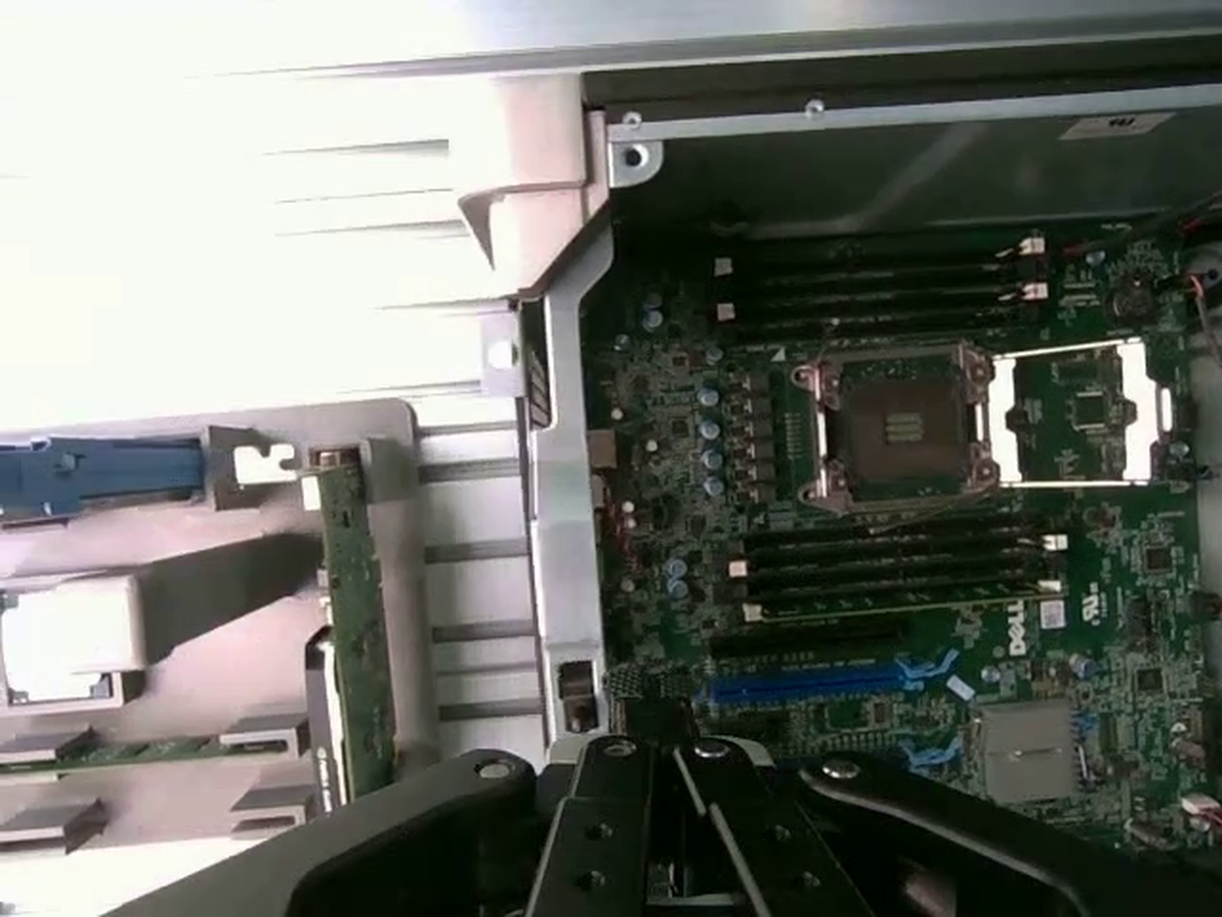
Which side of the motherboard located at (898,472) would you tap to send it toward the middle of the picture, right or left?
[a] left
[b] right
[b] right
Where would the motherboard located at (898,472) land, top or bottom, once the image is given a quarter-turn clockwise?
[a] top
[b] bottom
[b] bottom
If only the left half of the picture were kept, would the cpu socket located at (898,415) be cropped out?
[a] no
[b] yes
[b] yes
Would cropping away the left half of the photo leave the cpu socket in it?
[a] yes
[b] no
[a] yes
